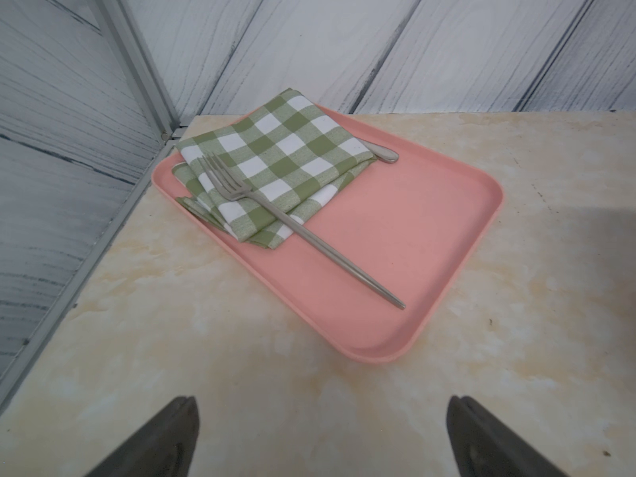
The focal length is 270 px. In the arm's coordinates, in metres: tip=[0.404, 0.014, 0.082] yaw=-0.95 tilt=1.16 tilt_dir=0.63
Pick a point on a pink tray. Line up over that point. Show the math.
Pink tray: at (409, 219)
Where the gripper would land: (315, 431)
Offset right in the picture ≈ 0.086 m
Offset up in the picture ≈ 0.148 m
Picture right, in the arm's axes = (cos(yaw), sin(yaw)) = (cos(-0.95), sin(-0.95)) = (0.582, -0.813)
Picture up, in the arm's axes = (-sin(yaw), cos(yaw)) = (0.813, 0.582)
Move = offset right · picture right + offset up · picture up = 0.086 · (0.582, -0.813) + 0.148 · (0.813, 0.582) = (0.170, 0.016) m
Target = tip + move = (0.404, 0.014) + (0.170, 0.016) = (0.574, 0.030) m
Distance to move = √(0.170² + 0.016²) = 0.171 m
Already lined up (within 0.02 m)? 0.171 ≥ 0.02, so no
